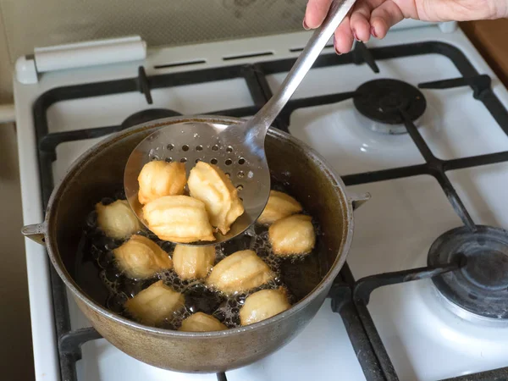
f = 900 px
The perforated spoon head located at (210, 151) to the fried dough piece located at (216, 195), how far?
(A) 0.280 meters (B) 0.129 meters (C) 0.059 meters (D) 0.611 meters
C
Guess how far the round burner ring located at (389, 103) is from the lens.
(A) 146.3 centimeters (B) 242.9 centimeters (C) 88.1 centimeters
C
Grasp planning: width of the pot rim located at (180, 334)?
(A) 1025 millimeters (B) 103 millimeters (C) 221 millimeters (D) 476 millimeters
C
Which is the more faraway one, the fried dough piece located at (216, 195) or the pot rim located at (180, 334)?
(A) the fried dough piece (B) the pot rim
A
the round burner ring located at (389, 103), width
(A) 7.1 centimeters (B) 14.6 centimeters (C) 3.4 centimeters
A
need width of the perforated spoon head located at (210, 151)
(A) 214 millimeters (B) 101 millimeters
B
